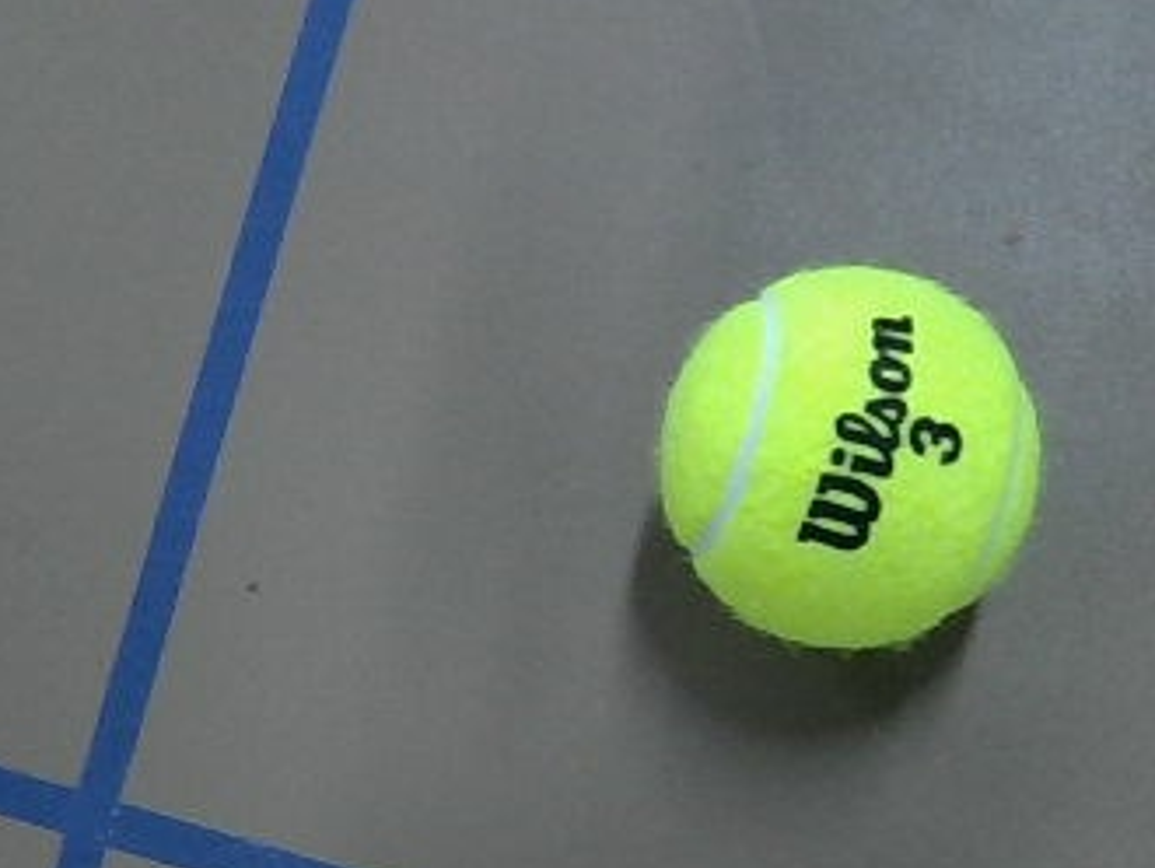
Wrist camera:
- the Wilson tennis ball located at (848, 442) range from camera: 26.8cm.
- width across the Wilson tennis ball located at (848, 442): 6.5cm.
